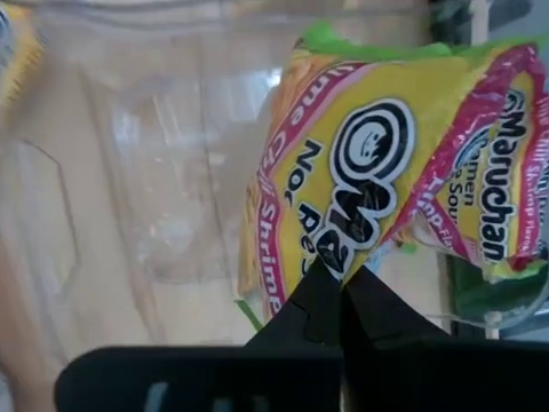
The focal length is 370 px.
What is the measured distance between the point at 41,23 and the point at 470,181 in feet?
0.915

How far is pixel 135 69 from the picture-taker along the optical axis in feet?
0.829

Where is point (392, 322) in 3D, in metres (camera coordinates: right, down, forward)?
(0.021, 0.021, 0.065)

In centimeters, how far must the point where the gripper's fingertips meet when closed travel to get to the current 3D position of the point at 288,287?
1.2

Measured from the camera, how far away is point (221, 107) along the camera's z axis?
0.262m

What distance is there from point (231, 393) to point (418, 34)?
0.963 feet

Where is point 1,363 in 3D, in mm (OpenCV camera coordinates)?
(-200, 116, 277)

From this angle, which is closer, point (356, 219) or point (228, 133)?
point (356, 219)

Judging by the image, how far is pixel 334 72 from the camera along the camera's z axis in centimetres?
10.8

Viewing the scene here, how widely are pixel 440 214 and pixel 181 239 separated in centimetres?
17.9

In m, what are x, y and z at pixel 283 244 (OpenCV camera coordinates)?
(0.003, 0.012, 0.112)

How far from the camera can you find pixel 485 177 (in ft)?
0.609

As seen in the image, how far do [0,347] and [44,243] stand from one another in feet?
0.282

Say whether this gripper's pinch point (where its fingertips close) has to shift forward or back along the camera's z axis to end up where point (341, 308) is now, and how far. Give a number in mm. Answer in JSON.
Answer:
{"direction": "back", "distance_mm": 28}

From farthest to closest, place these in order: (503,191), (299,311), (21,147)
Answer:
(21,147) → (503,191) → (299,311)

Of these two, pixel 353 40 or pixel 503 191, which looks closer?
pixel 503 191

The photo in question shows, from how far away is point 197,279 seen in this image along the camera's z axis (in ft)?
0.924

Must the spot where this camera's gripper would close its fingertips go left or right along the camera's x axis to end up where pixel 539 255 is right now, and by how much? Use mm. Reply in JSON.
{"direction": "right", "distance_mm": 125}

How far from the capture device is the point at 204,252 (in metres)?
0.278

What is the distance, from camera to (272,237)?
0.117 meters

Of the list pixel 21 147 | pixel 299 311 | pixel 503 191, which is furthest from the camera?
pixel 21 147

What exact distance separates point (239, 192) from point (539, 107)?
0.187m

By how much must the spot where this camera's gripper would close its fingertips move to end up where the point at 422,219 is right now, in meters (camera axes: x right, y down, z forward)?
(0.080, -0.011, 0.125)

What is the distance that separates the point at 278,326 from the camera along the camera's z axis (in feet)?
0.211

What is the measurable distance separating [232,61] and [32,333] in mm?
245

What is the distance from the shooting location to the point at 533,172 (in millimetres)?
171
